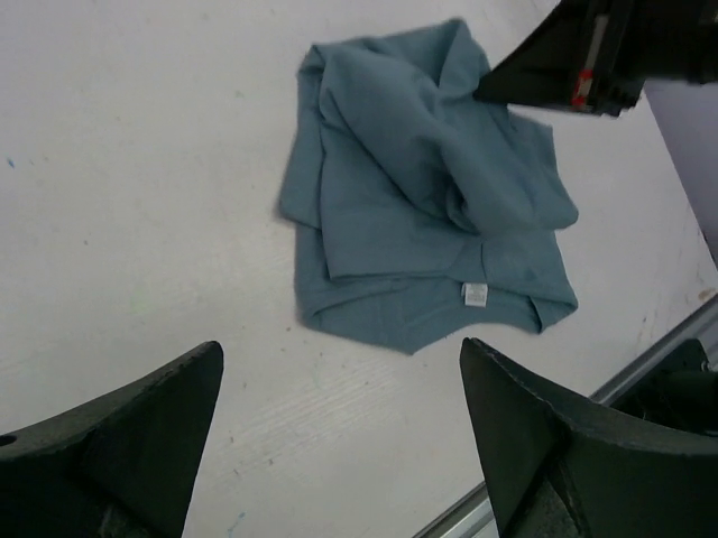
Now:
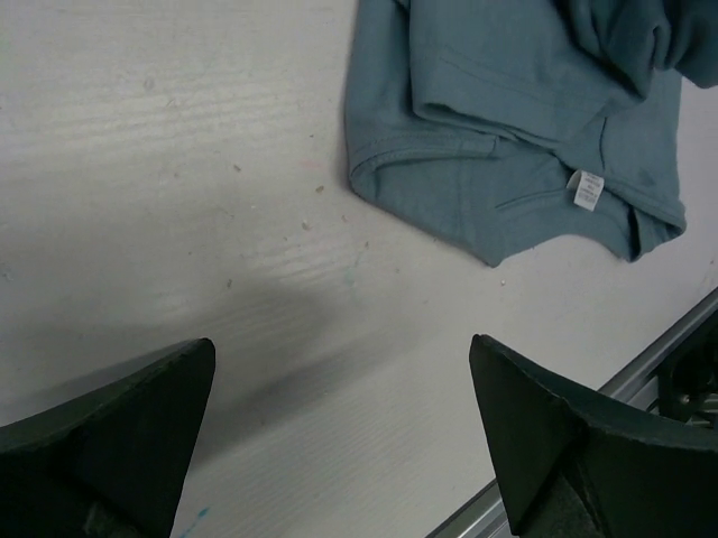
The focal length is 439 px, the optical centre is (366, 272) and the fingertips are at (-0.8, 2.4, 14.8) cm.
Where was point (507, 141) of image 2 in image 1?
[403, 279]
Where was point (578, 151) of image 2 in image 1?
[463, 271]
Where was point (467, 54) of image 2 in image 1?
[357, 244]
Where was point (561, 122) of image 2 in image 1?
[438, 260]
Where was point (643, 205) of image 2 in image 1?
[533, 294]
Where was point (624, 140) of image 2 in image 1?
[503, 255]
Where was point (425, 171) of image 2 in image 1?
[350, 307]
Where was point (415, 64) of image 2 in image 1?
[327, 257]
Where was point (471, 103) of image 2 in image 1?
[367, 268]
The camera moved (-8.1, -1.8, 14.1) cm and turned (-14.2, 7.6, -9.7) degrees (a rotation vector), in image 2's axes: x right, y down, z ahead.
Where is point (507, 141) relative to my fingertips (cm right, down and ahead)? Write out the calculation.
Same point in image 1: (403, 279)
Lens distortion: small
Corrected for the turn = (403, 279) rotated by (14.2, -7.6, 9.7) degrees = (353, 170)
Shift in x = 353 - 507 = -154 px
Pixels from centre = 353 - 366 = -13 px
Depth = (focal length × move right - pixels from centre × move ahead) / shift = (439 × (-8.1) - (-13) × 14.1) / (-154) = (-3555.9 - (-183.3)) / (-154) = -3372.6 / (-154) = 21.9 cm
Right of the camera = (x - centre x) × depth / focal length = (507 - 366) × 21.9 / 439 = 7.0 cm
Down from the camera = (y - centre y) × depth / focal length = (141 - 272) × 21.9 / 439 = -6.5 cm
Offset = (right, down, depth) - fingertips = (7.0, -6.5, 21.9) - (-0.8, 2.4, 14.8) = (7.8, -8.9, 7.1) cm
Would the fingertips close on that exact spot? no
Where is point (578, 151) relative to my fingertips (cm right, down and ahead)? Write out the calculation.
Same point in image 1: (463, 271)
Lens distortion: small
Corrected for the turn = (463, 271) rotated by (14.2, -7.6, 9.7) degrees = (413, 173)
Shift in x = 413 - 578 = -165 px
Pixels from centre = 413 - 366 = 47 px
Depth = (focal length × move right - pixels from centre × move ahead) / shift = (439 × (-8.1) - 47 × 14.1) / (-165) = (-3555.9 - 662.7) / (-165) = -4218.6 / (-165) = 25.6 cm
Right of the camera = (x - centre x) × depth / focal length = (578 - 366) × 25.6 / 439 = 12.4 cm
Down from the camera = (y - centre y) × depth / focal length = (151 - 272) × 25.6 / 439 = -7.1 cm
Offset = (right, down, depth) - fingertips = (12.4, -7.1, 25.6) - (-0.8, 2.4, 14.8) = (13.2, -9.5, 10.8) cm
Would the fingertips close on that exact spot? no
